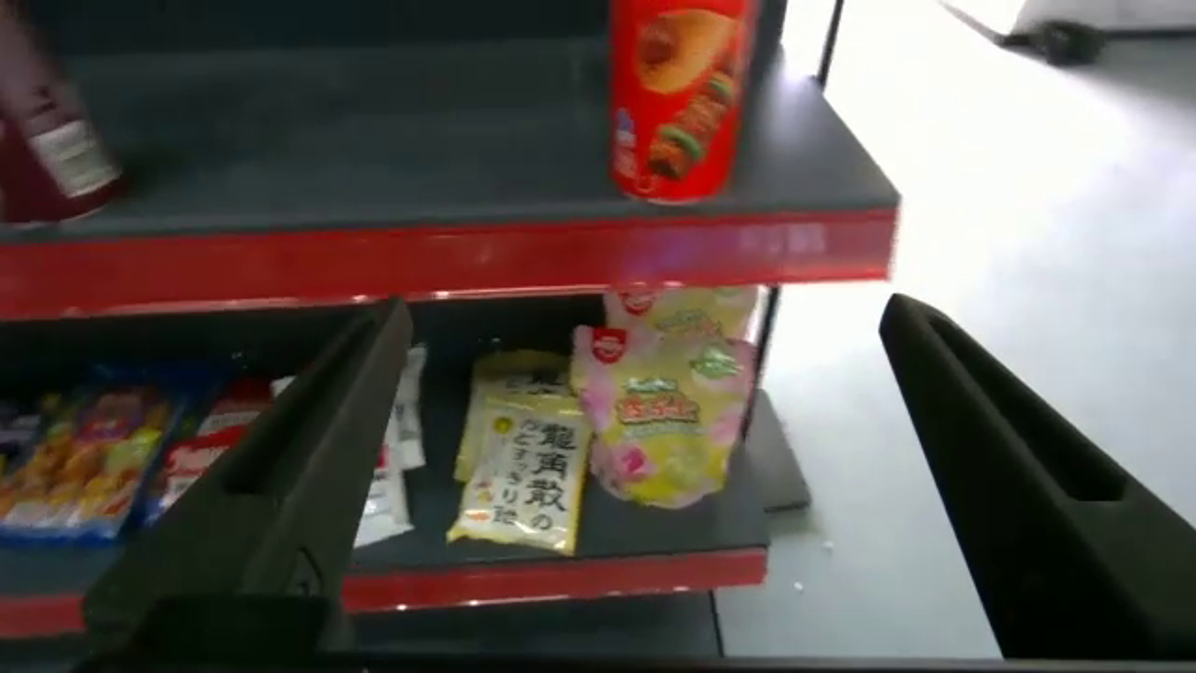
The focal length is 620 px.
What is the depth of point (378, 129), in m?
0.414
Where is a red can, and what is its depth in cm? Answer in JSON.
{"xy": [679, 38], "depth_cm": 27.4}
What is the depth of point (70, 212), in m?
0.327
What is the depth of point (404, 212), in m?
0.333
